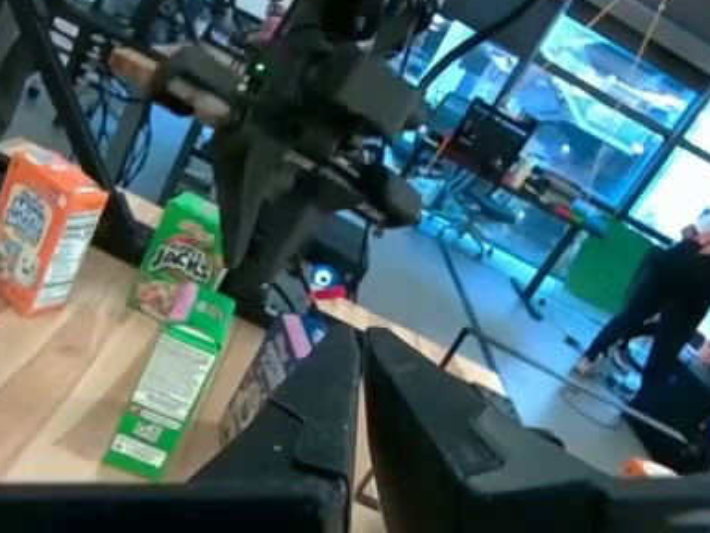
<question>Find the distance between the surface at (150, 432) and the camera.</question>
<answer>39.9cm</answer>
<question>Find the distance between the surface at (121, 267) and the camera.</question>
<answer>64.5cm</answer>
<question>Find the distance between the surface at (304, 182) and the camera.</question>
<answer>36.3cm</answer>
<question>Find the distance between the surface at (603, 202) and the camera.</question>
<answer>455.9cm</answer>
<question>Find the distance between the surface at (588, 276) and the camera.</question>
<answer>470.2cm</answer>
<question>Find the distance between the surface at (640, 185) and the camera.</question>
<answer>460.3cm</answer>
